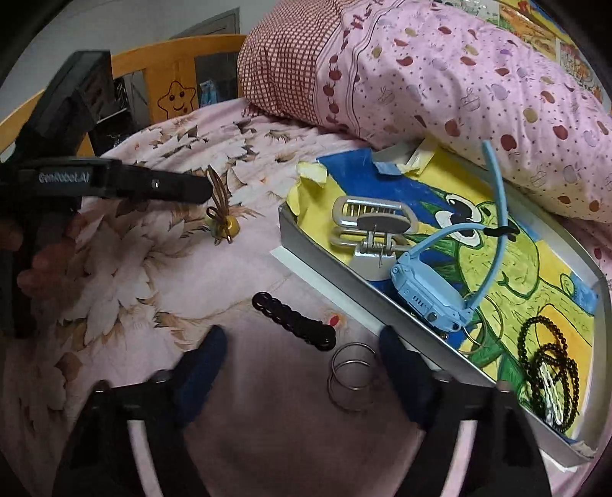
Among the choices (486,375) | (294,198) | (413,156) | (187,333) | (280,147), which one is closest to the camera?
(486,375)

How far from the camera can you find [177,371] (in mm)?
76

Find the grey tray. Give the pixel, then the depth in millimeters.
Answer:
(344,275), 133 millimeters

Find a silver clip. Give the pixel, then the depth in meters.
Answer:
[375, 226], 0.139 meters

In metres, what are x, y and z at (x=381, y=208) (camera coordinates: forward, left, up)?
(0.166, -0.059, 0.043)

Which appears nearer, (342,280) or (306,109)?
(342,280)

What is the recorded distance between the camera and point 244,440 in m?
0.090

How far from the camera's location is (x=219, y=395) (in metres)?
0.105

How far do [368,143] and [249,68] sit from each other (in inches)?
10.39

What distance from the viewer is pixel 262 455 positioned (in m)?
0.086

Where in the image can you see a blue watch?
(428,291)

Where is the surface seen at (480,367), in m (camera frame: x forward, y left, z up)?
(0.109, -0.115, -0.065)

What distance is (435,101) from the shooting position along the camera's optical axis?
0.171 metres

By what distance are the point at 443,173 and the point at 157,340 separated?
1.104 ft

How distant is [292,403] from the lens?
10.6cm

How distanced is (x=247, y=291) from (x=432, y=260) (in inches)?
5.55

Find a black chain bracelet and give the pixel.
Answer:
[295, 321]

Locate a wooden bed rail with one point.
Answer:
(180, 77)

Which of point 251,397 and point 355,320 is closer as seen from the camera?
point 251,397

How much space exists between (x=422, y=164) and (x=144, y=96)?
2.004 meters

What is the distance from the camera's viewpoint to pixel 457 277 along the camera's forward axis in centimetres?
15.5

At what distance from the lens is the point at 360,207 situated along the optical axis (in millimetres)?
165
